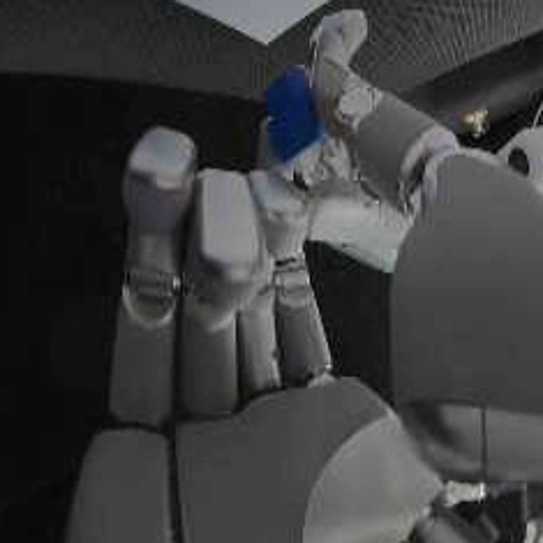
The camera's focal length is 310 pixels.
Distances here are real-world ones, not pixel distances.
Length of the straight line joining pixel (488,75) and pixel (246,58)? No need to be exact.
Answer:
~49 in
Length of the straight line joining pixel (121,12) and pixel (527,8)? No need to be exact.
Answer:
~22 in
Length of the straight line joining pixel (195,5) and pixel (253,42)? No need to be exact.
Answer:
~4 in
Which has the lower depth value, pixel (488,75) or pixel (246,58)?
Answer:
pixel (246,58)
